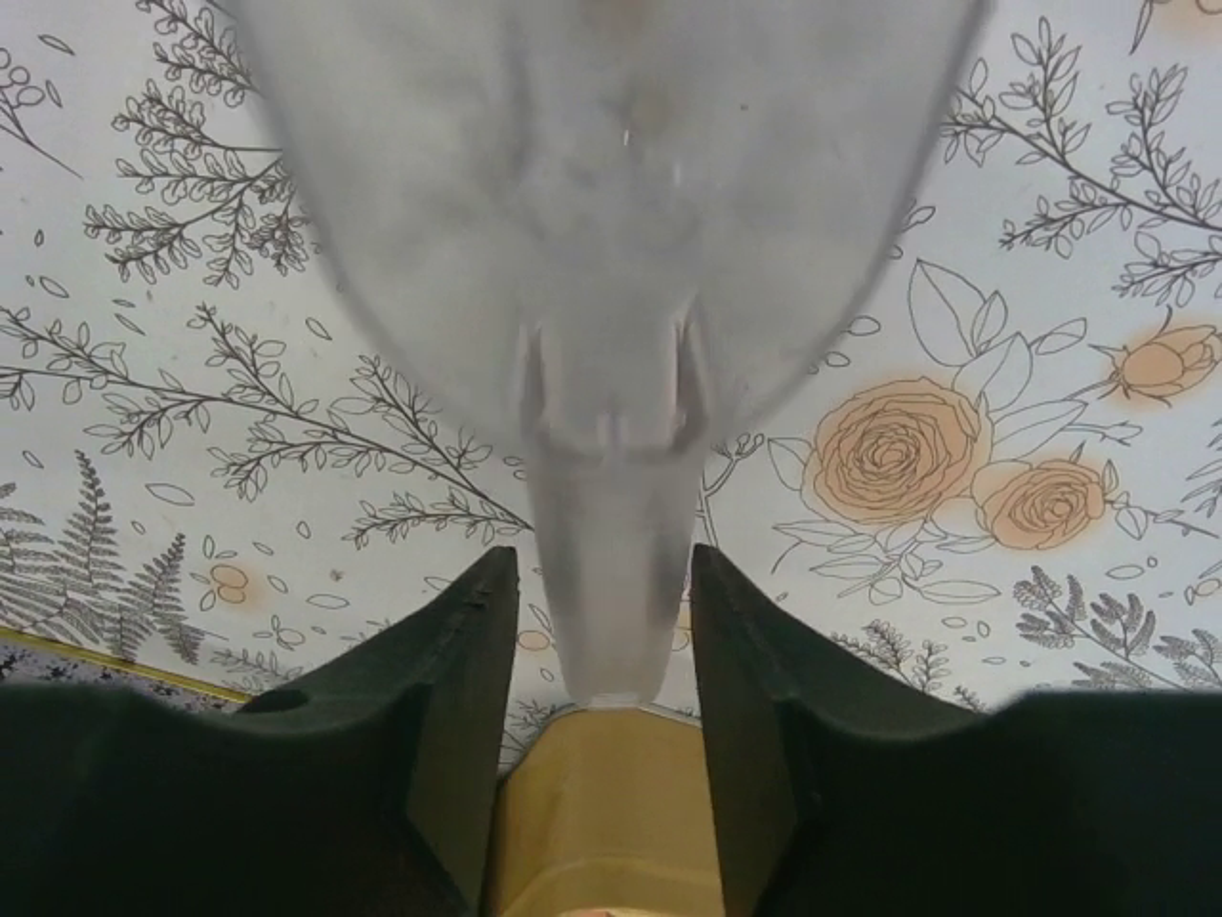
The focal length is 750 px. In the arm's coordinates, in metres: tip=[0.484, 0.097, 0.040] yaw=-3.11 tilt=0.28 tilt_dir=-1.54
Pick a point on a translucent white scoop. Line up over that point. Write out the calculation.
Translucent white scoop: pixel (604, 218)
Where the gripper would land: (605, 503)
Gap right in the picture ≈ 0.000 m
Gap up in the picture ≈ 0.061 m
Picture right, in the arm's axes = (cos(yaw), sin(yaw)) = (cos(-3.11), sin(-3.11)) = (-1.000, -0.032)
Picture up, in the arm's axes = (-sin(yaw), cos(yaw)) = (0.032, -1.000)
Move = gap right × picture right + gap up × picture up = 0.000 × (-1.000, -0.032) + 0.061 × (0.032, -1.000) = (0.002, -0.061) m
New position = tip + move = (0.484, 0.097) + (0.002, -0.061) = (0.486, 0.036) m
Distance to move = √(0.002² + (-0.061)²) = 0.061 m
Lined up already (within 0.02 m)? 0.061 ≥ 0.02, so no
